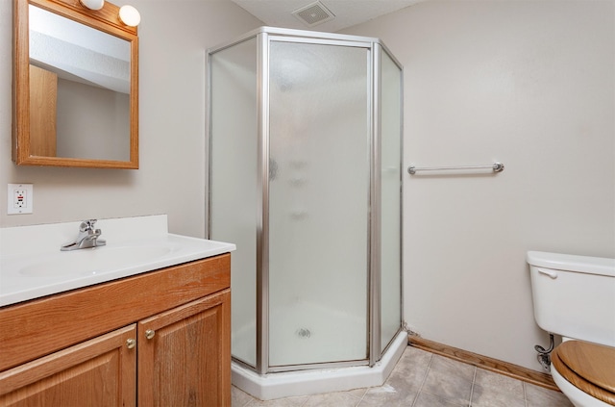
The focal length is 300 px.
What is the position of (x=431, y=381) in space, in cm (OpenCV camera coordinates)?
(68, 96, 162)

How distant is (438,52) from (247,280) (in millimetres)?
1803

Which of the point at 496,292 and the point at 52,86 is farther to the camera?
the point at 496,292

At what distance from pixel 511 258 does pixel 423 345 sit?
0.78 m

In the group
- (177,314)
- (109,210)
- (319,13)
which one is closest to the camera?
(177,314)

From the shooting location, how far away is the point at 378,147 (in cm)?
163

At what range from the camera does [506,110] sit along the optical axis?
1.67 meters

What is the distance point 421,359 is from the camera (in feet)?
6.01

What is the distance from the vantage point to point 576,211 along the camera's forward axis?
4.93ft

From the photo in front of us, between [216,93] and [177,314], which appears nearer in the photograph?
[177,314]

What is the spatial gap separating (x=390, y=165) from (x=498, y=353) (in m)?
1.26

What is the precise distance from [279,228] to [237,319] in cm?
59

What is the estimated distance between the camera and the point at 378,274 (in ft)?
5.43

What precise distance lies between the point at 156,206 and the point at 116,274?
2.44 ft

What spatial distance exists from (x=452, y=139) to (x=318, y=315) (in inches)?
52.2

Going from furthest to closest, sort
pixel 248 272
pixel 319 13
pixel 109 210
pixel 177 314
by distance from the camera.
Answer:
pixel 319 13, pixel 248 272, pixel 109 210, pixel 177 314

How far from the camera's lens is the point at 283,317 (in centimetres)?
161

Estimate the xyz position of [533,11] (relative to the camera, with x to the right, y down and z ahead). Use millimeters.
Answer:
(1205, -1023, 1592)

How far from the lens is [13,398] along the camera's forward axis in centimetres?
70

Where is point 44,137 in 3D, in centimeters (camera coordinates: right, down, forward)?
(-101, -26, 115)

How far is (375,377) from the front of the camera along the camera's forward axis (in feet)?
5.18

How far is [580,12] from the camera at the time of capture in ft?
4.86

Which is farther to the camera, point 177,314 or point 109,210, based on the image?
point 109,210
